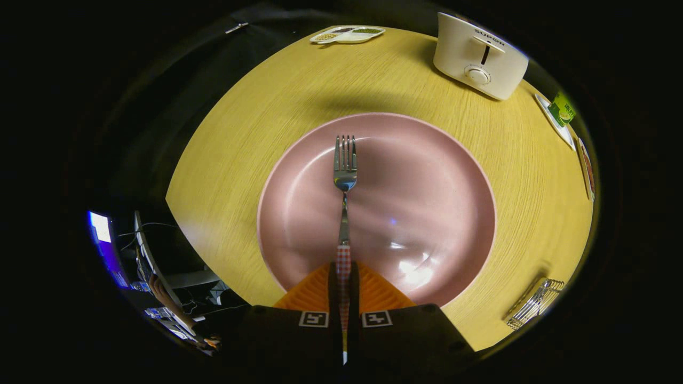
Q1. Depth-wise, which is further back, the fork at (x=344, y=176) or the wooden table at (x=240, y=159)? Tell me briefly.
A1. The wooden table, I'd say.

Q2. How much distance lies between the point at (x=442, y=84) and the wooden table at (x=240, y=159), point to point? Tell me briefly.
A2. About 30.3 centimetres apart.

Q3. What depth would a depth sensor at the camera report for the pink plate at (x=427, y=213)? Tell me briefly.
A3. Somewhere near 14.4 centimetres.

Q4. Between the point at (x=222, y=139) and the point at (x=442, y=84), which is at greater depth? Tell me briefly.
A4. Farther: the point at (x=222, y=139)

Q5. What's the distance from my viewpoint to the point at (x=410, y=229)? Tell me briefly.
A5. It's 14.5 centimetres away.

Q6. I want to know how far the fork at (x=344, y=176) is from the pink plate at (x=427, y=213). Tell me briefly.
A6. roughly 8.3 centimetres

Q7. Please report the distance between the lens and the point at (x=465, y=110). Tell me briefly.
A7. 15.6 centimetres from the camera.

